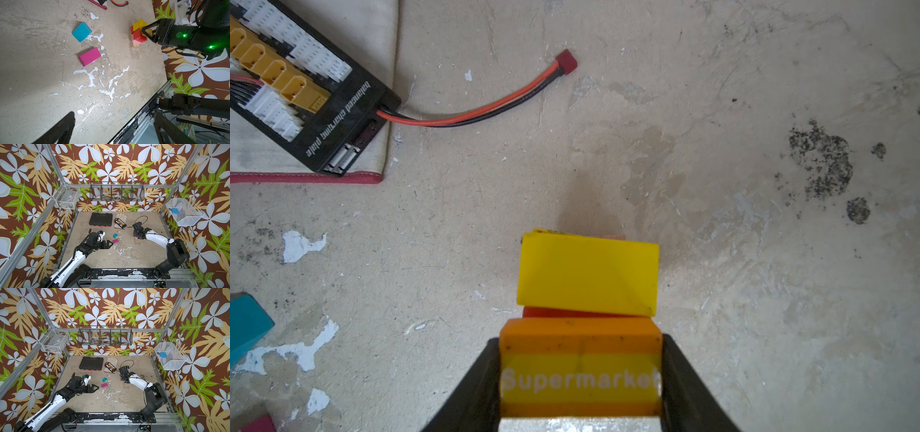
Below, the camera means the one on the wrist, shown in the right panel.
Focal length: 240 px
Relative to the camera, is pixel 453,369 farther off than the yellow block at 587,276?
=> Yes
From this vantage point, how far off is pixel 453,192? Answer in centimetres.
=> Approx. 17.6 centimetres
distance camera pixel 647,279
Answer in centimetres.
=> Approx. 10.1 centimetres
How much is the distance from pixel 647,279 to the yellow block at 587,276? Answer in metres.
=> Approx. 0.025 metres
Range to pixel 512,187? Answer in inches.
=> Approx. 7.0 inches
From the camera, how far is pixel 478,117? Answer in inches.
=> Approx. 7.0 inches
